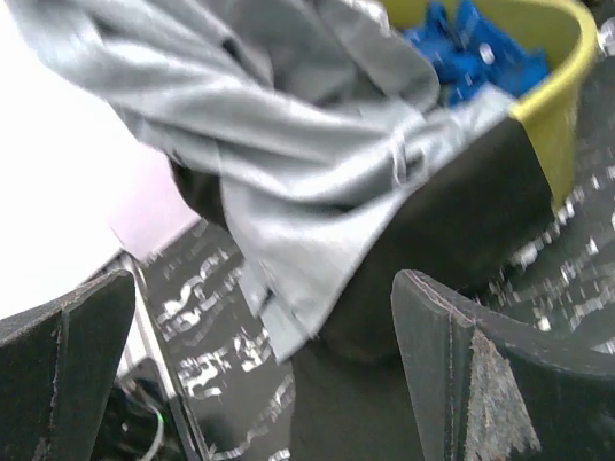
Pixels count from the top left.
**For the spot at [123, 200] and the yellow-green bin at [562, 73], which is farther from the camera?**
the spot at [123, 200]

**In this photo, does the bright blue garment at [472, 45] lie less than 0.58 metres from the point the shot was taken from?**
yes

**Estimate the depth separation of the spot at [365, 390] relative to the spot at [453, 314].**
approx. 0.293 metres

**Tell me which of the spot at [357, 180] and the spot at [386, 37] is more distant from the lens.**
the spot at [386, 37]

**Who's closer to the camera, the spot at [426, 438] or the spot at [601, 49]?**
the spot at [426, 438]

**Checking: how far is the bright blue garment at [472, 45] from the yellow-green bin at [562, 73]?**
approx. 0.155 metres

